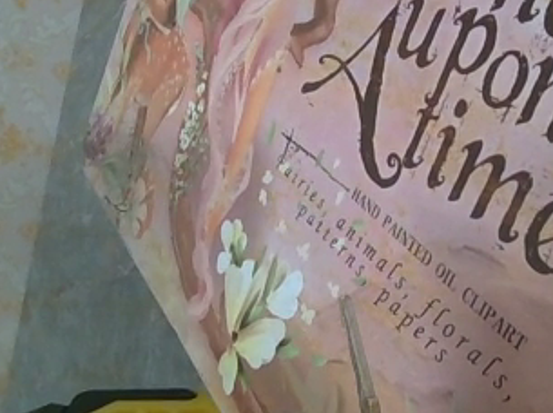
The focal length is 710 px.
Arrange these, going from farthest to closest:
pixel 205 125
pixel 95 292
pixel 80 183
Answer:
pixel 80 183 → pixel 95 292 → pixel 205 125

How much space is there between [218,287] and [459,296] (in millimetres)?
72

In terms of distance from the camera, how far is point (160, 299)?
0.612 ft

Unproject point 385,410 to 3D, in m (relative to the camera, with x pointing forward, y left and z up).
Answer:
(0.109, -0.017, -0.032)

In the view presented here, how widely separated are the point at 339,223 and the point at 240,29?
0.203 feet

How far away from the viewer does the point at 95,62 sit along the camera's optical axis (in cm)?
54.1

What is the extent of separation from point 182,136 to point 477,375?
111 mm

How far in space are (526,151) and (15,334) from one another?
652mm

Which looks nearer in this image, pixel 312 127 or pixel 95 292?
pixel 312 127

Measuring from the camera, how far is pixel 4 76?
2.070ft

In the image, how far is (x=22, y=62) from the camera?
63.5 centimetres

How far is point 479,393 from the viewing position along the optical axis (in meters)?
0.093

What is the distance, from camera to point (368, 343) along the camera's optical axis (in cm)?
11.4

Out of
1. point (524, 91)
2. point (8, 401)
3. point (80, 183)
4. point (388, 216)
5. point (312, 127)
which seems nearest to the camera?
point (524, 91)

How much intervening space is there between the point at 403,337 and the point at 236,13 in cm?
9.2

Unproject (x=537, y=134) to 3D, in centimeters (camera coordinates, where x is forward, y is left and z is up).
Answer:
(9.1, -3.5, 1.0)

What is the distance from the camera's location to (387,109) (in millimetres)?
117

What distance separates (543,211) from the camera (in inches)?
3.47

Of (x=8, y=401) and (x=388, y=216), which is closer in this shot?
(x=388, y=216)

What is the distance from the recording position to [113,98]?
232 mm

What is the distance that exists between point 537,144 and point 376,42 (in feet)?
0.135

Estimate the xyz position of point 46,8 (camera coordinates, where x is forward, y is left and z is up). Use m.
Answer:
(0.635, 0.190, 0.167)
